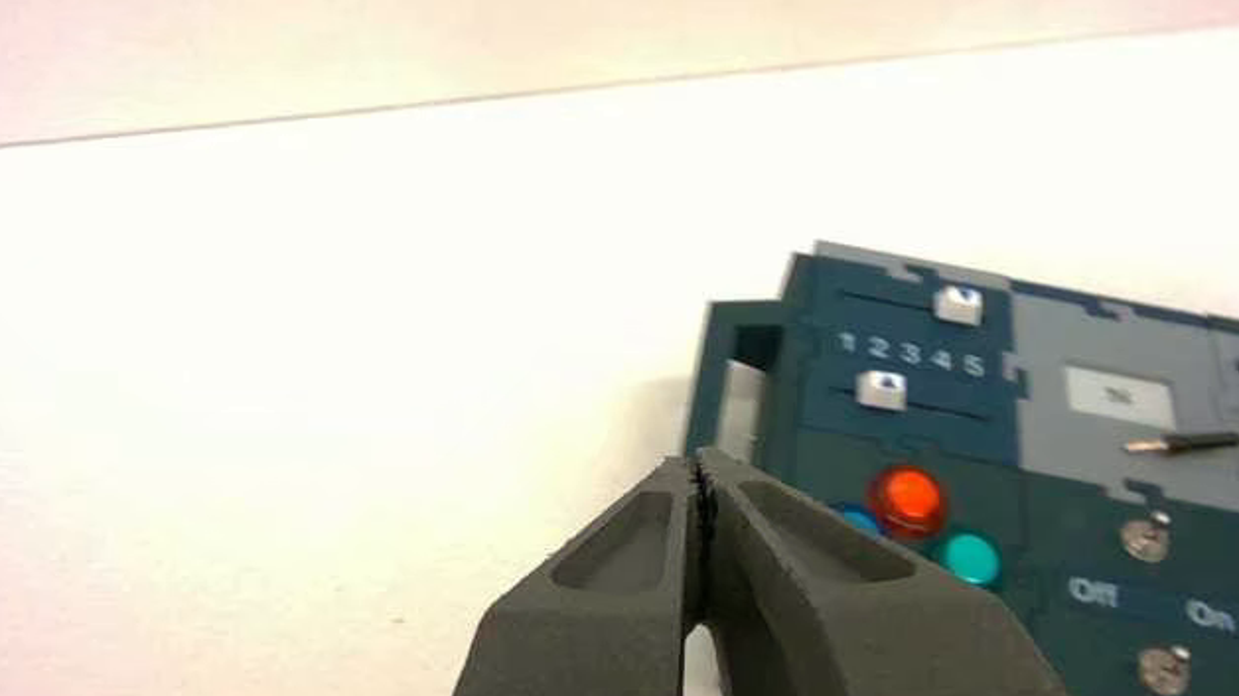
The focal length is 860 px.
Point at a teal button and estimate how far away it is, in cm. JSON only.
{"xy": [971, 555], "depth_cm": 33.9}
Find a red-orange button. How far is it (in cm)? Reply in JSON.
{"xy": [910, 499], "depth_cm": 35.1}
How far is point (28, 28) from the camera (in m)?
0.48
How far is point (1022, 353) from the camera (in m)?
0.41
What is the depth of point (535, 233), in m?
0.54
